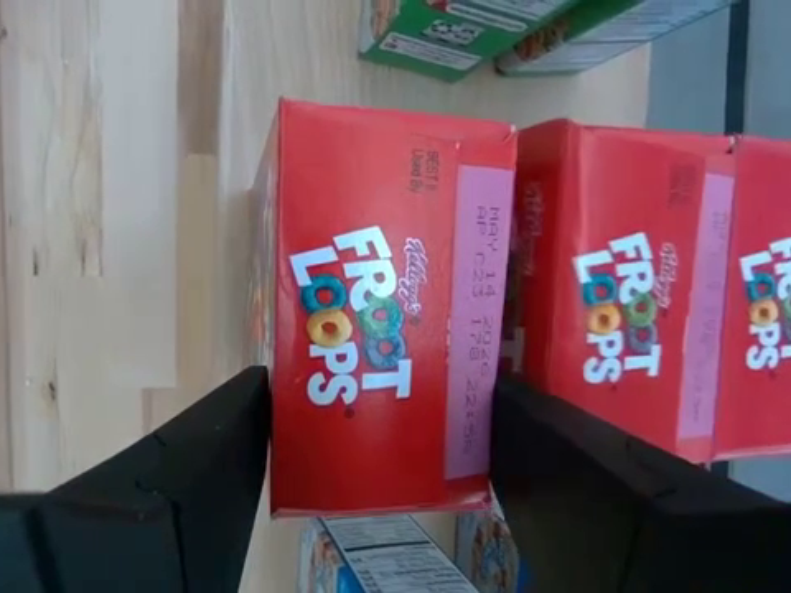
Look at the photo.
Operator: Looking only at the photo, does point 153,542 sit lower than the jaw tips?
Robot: yes
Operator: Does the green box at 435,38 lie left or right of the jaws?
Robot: right
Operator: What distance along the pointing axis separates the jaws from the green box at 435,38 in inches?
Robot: 4.2 inches
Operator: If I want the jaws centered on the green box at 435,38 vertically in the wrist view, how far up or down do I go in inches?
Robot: 3.0 inches up
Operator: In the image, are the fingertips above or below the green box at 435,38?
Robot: below
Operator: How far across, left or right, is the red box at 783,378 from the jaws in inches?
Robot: 3.5 inches right
